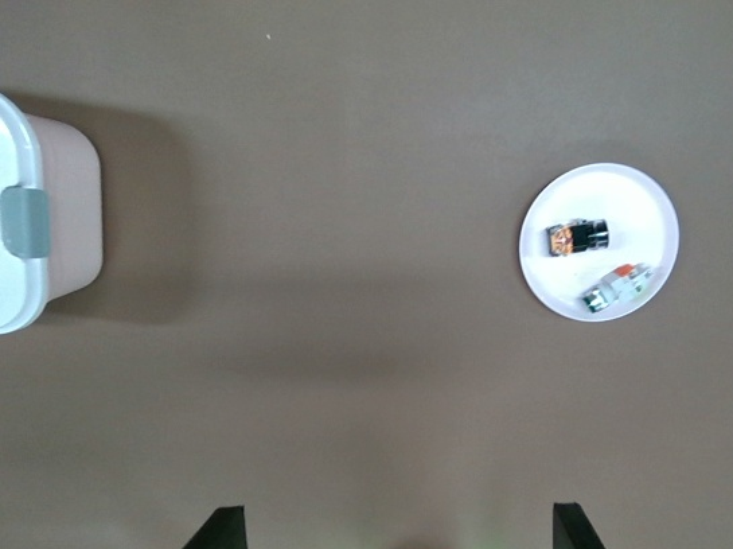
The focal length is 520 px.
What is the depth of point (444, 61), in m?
0.58
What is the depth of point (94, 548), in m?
0.76
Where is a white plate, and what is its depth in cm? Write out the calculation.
Pixel: (616, 194)
Opposite edges: (519, 242), (678, 242)
Apparent size = 678 - 519 = 159 px
Real size ≈ 18.7 cm
Distance from the camera = focal length × real size / apparent size = 520 × 18.7 / 159 = 61.2 cm
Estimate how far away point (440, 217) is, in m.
0.62
